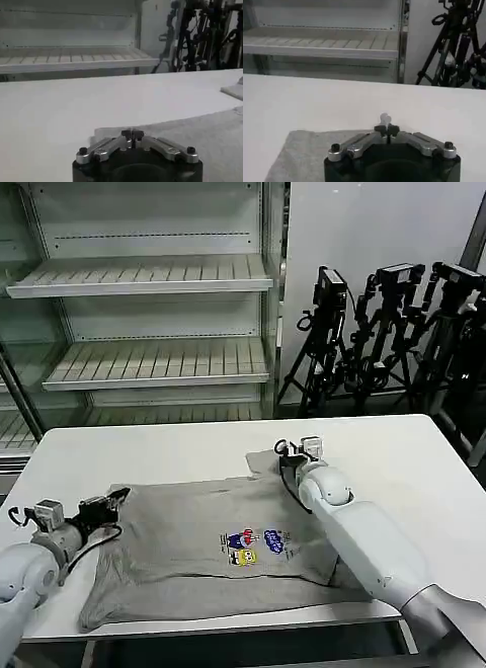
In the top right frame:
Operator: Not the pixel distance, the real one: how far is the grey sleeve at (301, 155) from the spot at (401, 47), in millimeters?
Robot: Approx. 485 mm.
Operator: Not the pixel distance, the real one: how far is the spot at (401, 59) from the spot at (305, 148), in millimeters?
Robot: Approx. 488 mm.
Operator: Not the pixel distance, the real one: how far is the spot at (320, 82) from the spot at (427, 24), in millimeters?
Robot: Approx. 867 mm.
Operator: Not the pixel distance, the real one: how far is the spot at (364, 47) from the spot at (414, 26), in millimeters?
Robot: Approx. 471 mm.
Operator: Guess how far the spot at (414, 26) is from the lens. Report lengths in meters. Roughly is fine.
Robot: Approx. 0.97 m.
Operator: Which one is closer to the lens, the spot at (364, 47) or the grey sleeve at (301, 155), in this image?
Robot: The grey sleeve at (301, 155).
